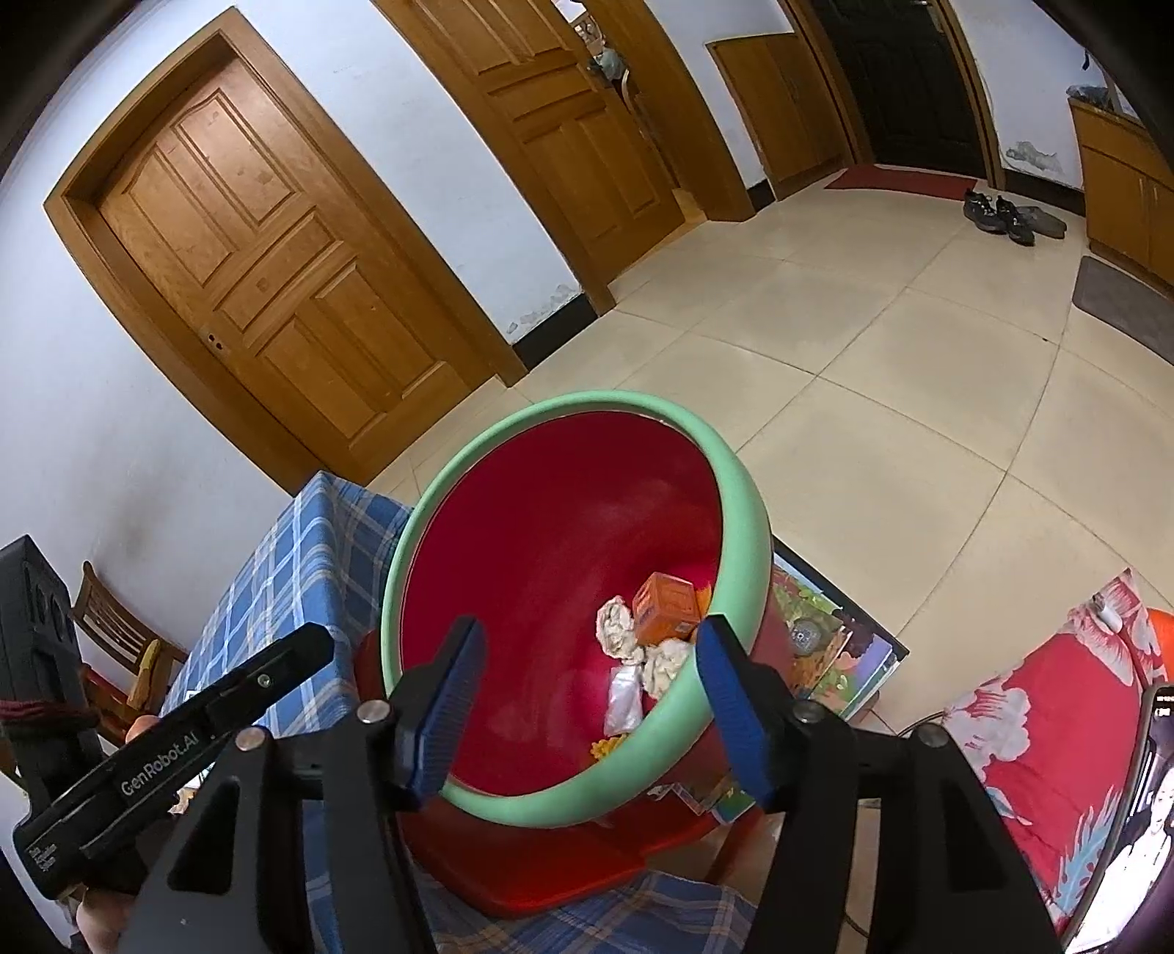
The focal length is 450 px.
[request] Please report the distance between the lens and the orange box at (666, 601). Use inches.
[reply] 15.5 inches or so.
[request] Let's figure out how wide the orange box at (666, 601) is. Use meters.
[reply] It measures about 0.059 meters.
